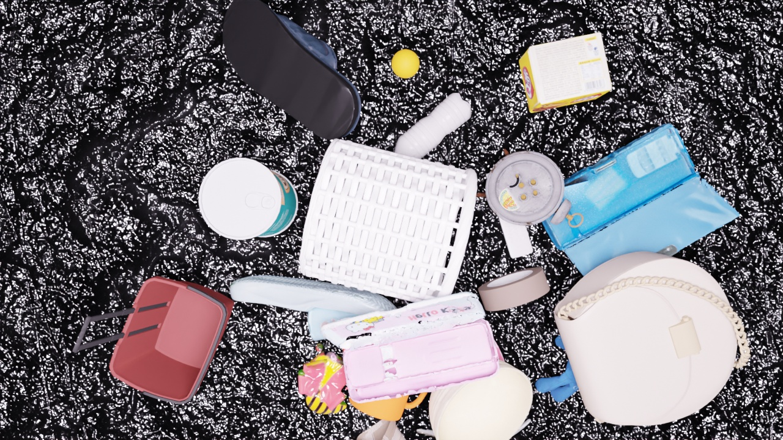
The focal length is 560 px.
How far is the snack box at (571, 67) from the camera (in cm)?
80.0
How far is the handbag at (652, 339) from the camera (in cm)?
73.5
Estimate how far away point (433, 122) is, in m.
0.784
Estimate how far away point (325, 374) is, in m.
0.781
